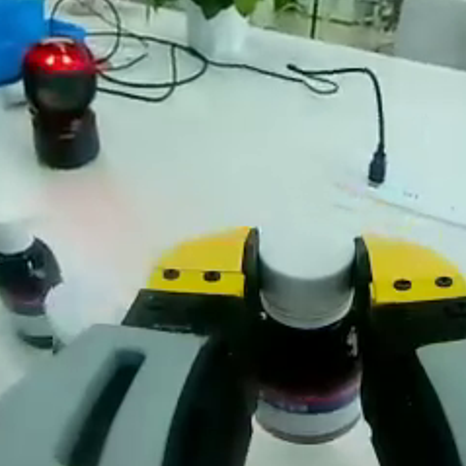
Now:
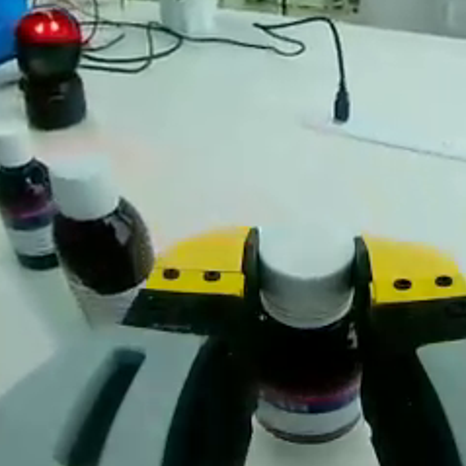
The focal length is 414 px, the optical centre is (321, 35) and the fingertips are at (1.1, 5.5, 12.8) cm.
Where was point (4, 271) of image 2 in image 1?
[1, 343]
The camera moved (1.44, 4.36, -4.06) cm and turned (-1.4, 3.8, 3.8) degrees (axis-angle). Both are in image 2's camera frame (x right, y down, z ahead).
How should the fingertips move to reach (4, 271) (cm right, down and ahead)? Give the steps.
In image 1: (1, 343)
Lens distortion: too large to triangulate
Depth by eye ~ 18.4 cm
Right of the camera ~ -21.7 cm
Down from the camera ~ 16.2 cm
From the fingertips = (right, down, depth) - fingertips = (-21.7, 16.2, 18.4) - (1.1, 5.5, 12.8) = (-22.8, 10.7, 5.6) cm
Between the fingers? no
